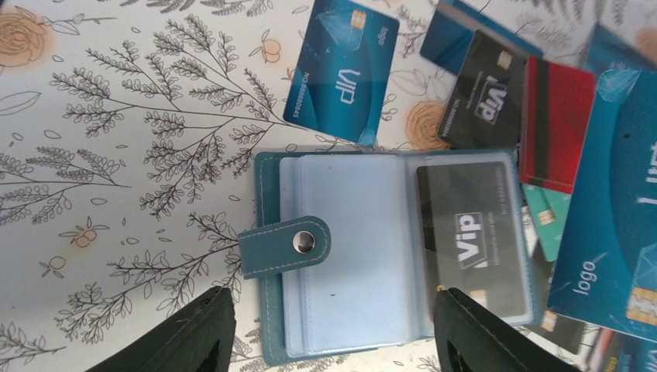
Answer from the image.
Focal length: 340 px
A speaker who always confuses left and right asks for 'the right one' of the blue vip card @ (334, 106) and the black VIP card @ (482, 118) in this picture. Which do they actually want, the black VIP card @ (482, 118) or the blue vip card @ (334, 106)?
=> the blue vip card
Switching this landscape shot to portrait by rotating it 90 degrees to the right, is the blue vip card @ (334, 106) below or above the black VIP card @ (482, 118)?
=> above
